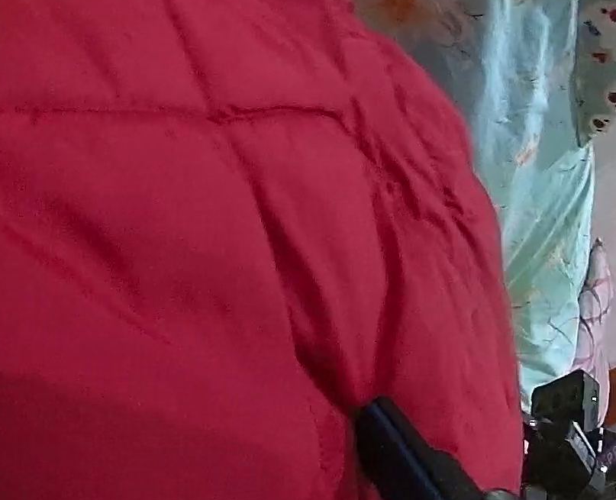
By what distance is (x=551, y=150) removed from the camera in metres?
0.622

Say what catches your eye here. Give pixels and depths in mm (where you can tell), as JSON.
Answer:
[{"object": "light blue floral duvet", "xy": [518, 91], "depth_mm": 434}, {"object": "puffy red jacket", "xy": [159, 259]}]

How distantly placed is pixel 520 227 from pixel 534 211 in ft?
0.119

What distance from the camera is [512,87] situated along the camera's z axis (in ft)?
1.388

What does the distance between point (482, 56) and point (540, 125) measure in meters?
0.228

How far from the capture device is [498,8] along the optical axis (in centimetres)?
32.2

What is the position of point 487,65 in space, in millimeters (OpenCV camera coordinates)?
(167, -157, 374)

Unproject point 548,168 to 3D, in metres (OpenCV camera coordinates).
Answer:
(0.381, -0.123, 0.658)

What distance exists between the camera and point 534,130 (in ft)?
1.742

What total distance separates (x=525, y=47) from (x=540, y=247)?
0.537 m

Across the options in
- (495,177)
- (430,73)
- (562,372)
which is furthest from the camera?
(562,372)

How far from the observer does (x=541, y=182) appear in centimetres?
68.2

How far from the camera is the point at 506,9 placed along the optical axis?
0.329m

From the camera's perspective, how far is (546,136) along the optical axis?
578 millimetres

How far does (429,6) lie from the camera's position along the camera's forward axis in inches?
12.32

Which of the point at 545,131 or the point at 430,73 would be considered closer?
the point at 430,73

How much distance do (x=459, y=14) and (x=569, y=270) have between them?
724 mm
